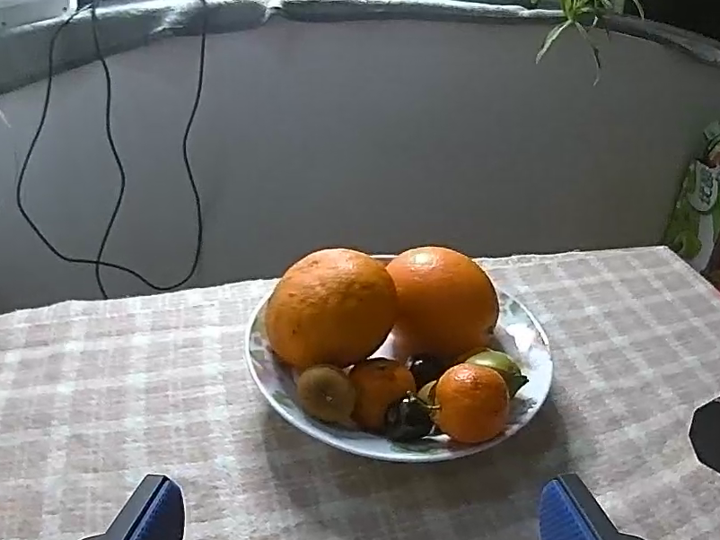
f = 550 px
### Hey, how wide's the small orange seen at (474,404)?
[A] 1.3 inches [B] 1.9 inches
A

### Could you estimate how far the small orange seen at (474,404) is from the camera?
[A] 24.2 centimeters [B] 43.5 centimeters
A

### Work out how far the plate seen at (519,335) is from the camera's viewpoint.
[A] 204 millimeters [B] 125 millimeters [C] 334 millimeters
C

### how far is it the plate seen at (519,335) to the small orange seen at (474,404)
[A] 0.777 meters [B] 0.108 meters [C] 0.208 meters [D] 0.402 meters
B

